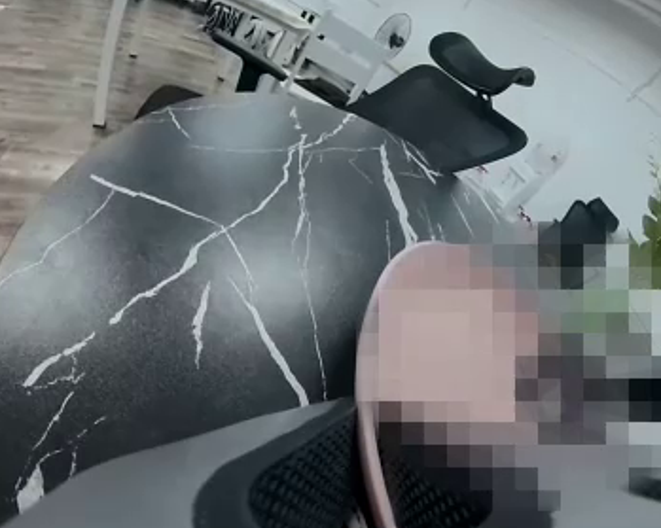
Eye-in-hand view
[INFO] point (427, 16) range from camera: 314.2 centimeters.
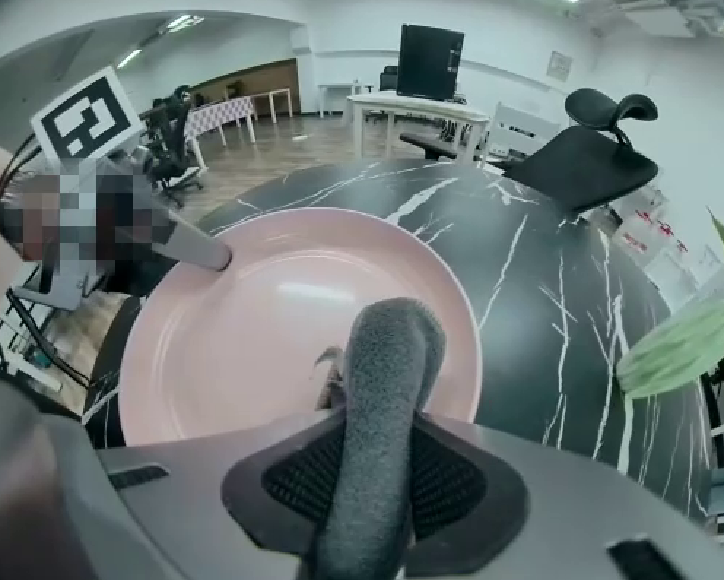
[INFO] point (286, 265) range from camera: 20.7 centimeters.
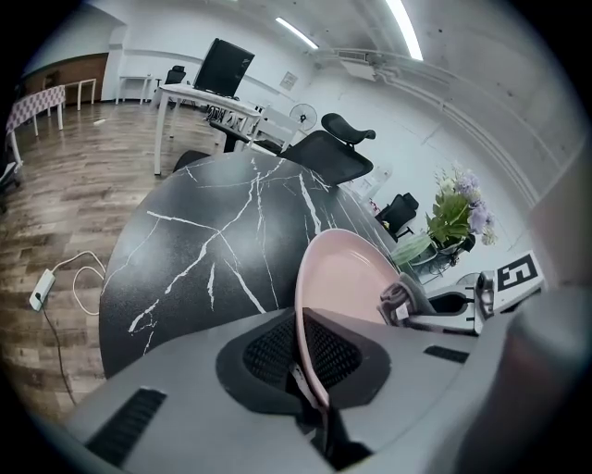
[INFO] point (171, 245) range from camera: 9.2 centimeters.
